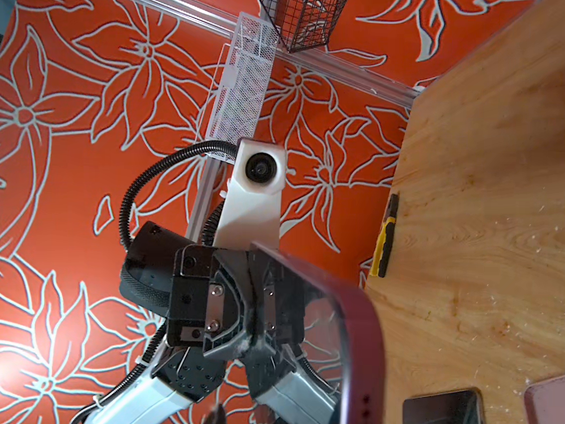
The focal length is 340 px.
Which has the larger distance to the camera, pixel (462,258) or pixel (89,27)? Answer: pixel (89,27)
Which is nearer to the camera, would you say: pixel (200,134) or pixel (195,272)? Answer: pixel (195,272)
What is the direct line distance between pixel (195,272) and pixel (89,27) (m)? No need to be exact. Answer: about 0.81 m
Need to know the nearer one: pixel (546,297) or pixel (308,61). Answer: pixel (546,297)
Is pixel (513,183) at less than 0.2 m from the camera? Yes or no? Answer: no
